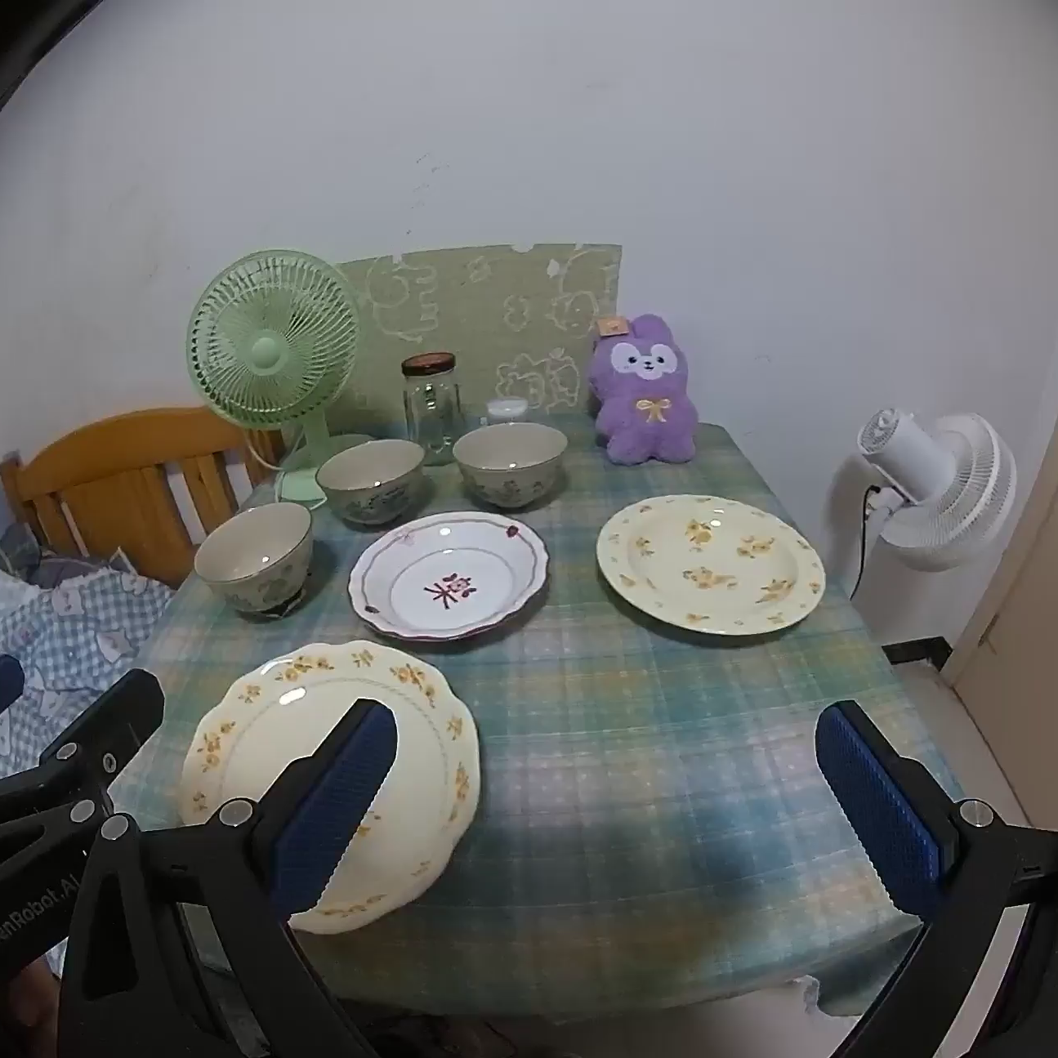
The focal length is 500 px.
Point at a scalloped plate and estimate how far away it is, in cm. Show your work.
Pixel: (716, 565)
Endpoints: (597, 542), (823, 587)
Span in pixels = √((823 − 597)² + (587 − 542)²) = 230 px
True span ≈ 20.5 cm
Depth = focal length × true span / span in pixels = 500 × 20.5 / 230 = 44.6 cm
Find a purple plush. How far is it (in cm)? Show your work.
Pixel: (648, 418)
Endpoints: (600, 401), (685, 383)
Span in pixels = √((685 − 600)² + (401 − 383)²) = 87 px
True span ≈ 11.7 cm
Depth = focal length × true span / span in pixels = 500 × 11.7 / 87 = 67.2 cm
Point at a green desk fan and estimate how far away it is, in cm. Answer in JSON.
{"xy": [275, 326], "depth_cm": 40.6}
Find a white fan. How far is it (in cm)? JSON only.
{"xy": [947, 499], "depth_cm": 65.2}
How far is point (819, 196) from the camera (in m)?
0.573
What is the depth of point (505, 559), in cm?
46.3
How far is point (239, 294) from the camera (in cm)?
37.3
